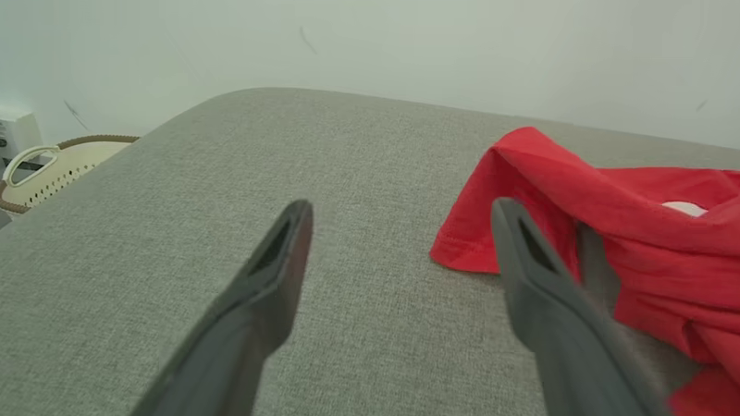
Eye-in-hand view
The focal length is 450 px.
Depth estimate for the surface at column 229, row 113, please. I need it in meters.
0.447 meters
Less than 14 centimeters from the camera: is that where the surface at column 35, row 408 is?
No
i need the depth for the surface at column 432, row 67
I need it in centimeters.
62.4 centimeters
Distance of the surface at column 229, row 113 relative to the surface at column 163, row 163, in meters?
0.109 meters
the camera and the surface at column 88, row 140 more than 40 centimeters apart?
Yes
